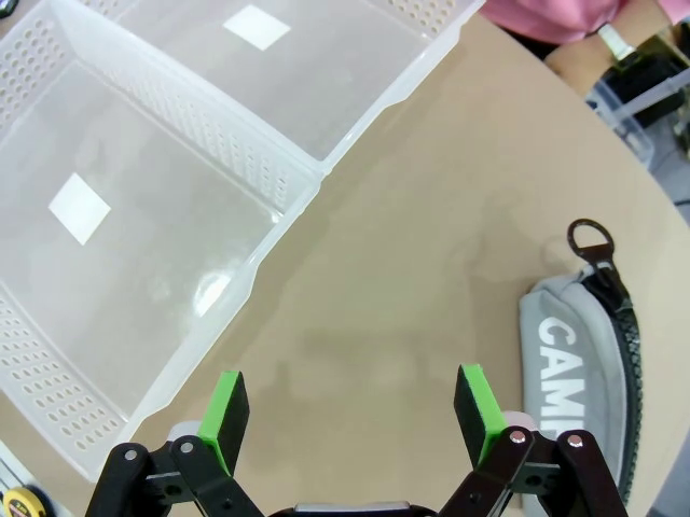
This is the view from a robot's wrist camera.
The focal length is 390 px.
> What's nearer the camera in this picture, point (x=286, y=450) or point (x=538, y=184)?
Point (x=286, y=450).
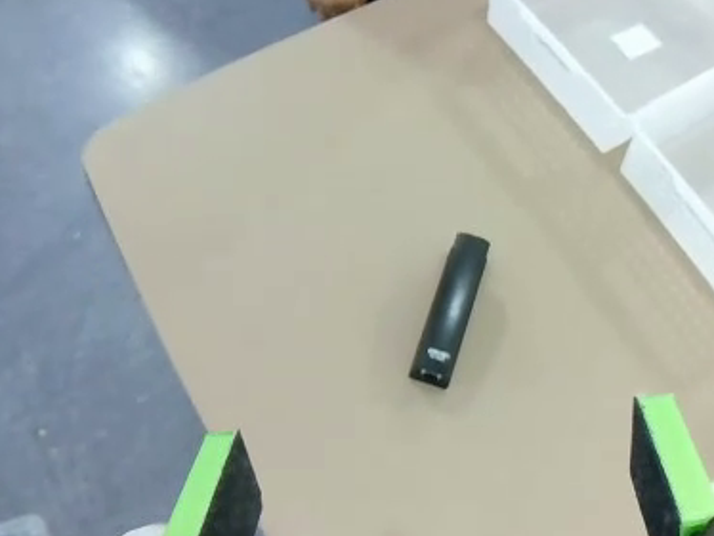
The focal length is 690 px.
> What's nearer the camera in this picture, point (x=75, y=119) or point (x=163, y=470)?
Point (x=163, y=470).
